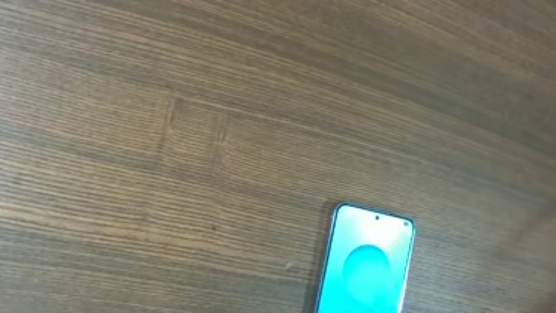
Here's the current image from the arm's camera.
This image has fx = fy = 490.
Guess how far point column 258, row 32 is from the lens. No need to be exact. 347 mm
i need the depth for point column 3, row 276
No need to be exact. 272 mm
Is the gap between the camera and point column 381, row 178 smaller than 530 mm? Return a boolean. true
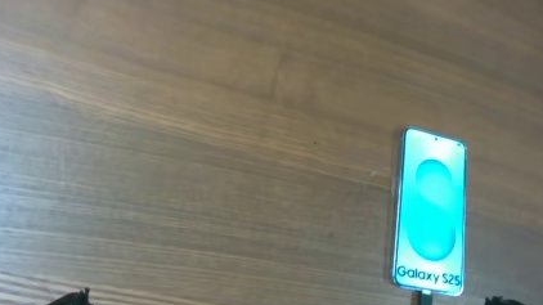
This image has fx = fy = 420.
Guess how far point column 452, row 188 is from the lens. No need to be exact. 379 mm
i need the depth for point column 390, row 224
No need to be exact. 361 mm
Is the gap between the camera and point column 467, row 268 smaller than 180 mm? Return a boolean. false
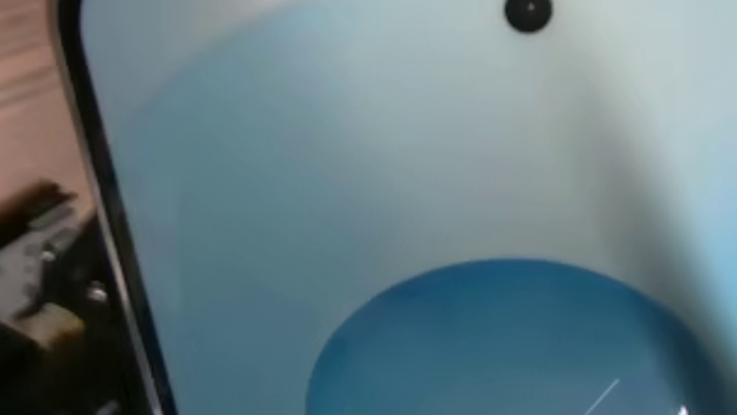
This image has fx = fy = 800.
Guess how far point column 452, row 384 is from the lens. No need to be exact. 76 mm
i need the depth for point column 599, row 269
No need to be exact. 69 mm
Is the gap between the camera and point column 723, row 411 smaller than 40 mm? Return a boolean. false
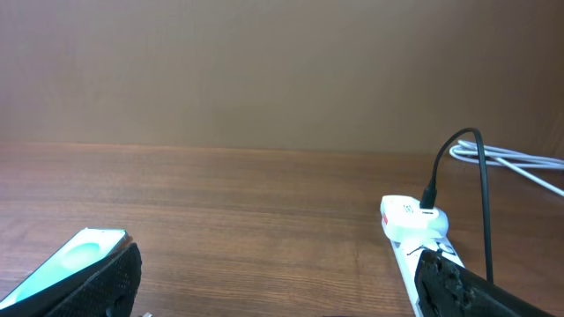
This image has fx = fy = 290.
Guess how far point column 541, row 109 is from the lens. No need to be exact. 562 mm
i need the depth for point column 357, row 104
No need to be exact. 589 mm
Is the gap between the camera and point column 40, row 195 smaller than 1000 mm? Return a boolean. true
